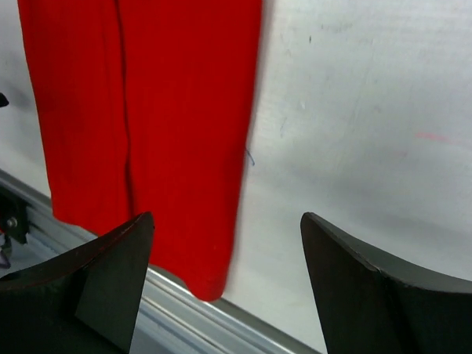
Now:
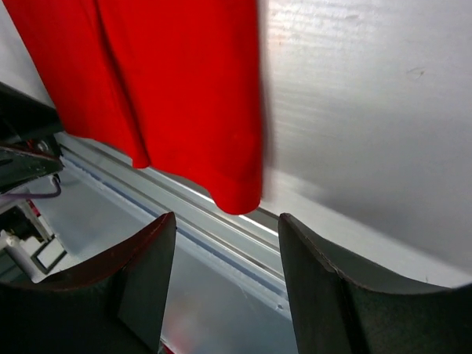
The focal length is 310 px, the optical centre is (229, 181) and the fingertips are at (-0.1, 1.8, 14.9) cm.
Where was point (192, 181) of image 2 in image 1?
[168, 271]
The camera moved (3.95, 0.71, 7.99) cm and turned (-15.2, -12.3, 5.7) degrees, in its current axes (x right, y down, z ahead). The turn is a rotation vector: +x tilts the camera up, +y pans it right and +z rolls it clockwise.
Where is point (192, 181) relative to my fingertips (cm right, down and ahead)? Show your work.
Same point in image 1: (168, 271)
Lens distortion: small
Corrected for the turn = (168, 271) rotated by (15.2, 12.3, -5.7) degrees = (241, 187)
Shift in x = 241 − 192 = 49 px
Pixels from centre = 241 − 229 = 12 px
Depth = (focal length × move right − pixels from centre × move ahead) ÷ shift = (310 × 3.95 − 12 × 7.99) ÷ 49 = (1224.5 − 95.88) ÷ 49 = 1128.62 ÷ 49 = 23.0 cm
Right of the camera = (x − centre x) × depth ÷ focal length = (192 − 229) × 23.0 ÷ 310 = -2.7 cm
Down from the camera = (y − centre y) × depth ÷ focal length = (181 − 181) × 23.0 ÷ 310 = 0.0 cm
Offset = (right, down, depth) − fingertips = (-2.7, 0.0, 23.0) − (-0.1, 1.8, 14.9) = (-2.6, -1.8, 8.1) cm
Would the fingertips close on that exact spot? no
